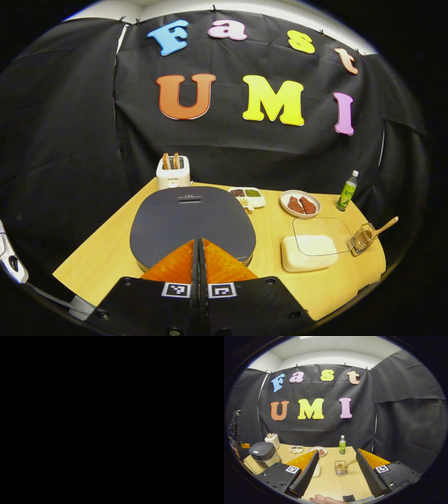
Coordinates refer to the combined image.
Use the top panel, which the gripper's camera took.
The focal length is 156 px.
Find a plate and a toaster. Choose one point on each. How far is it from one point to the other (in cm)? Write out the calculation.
Plate: at (301, 204), depth ≈ 59.2 cm
Toaster: at (173, 173), depth ≈ 54.4 cm
Offset across the image ≈ 56.7 cm
Depth offset = 59.2 - 54.4 = 4.8 cm
Distance = √(offset across the image² + depth offset²) = √(56.7² + 4.8²) = 56.9 cm
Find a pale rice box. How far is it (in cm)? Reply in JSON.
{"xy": [308, 251], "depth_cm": 29.7}
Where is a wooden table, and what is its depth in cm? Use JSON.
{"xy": [107, 253], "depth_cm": 33.0}
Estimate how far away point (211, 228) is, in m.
0.222
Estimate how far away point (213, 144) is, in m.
0.806
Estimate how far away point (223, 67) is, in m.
0.629
